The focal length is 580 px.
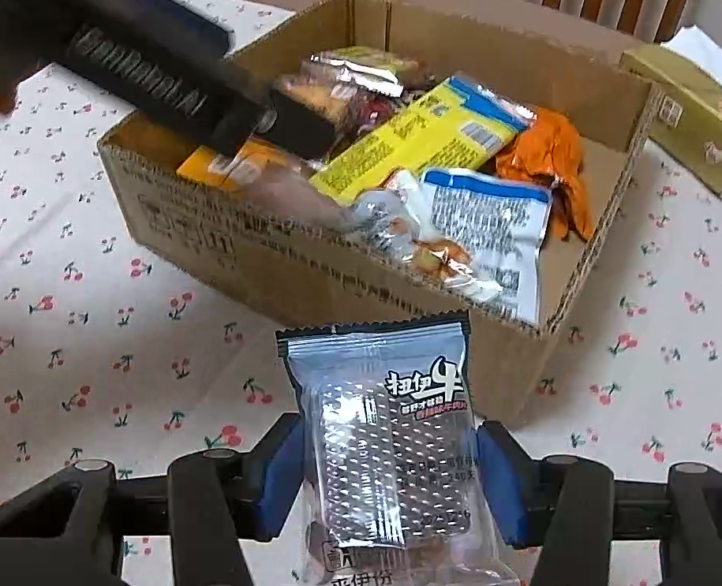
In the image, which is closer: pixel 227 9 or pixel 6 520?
pixel 6 520

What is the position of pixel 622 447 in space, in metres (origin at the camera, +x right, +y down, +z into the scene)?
(0.127, 0.076, 0.261)

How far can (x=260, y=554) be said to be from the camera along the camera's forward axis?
233 millimetres

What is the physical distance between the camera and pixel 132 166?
28.0 cm

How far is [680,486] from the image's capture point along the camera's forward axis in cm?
8.0

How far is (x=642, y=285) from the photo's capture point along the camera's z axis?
0.33 metres

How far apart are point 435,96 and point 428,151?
5.6 cm

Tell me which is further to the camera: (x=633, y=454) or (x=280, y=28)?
(x=280, y=28)

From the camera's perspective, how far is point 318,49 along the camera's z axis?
423 mm

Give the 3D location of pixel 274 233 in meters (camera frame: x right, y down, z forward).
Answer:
(-0.037, -0.026, 0.250)

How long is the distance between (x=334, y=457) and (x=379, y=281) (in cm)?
10.5

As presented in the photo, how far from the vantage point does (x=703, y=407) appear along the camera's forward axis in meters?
0.27

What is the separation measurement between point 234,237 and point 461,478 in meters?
0.17

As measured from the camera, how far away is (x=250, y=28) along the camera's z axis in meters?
0.52

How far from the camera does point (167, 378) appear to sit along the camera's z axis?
0.29 metres

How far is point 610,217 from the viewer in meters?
0.25

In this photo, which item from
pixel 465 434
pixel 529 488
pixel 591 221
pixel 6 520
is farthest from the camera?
pixel 591 221

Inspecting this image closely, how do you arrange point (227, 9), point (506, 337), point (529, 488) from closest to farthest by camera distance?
point (529, 488)
point (506, 337)
point (227, 9)

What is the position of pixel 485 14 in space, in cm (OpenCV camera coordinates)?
(12.7, -29.1, 55.5)

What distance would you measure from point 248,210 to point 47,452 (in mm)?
161

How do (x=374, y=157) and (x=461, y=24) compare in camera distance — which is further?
(x=461, y=24)

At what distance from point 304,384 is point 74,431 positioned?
7.14 inches

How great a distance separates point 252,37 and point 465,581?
50.9 cm
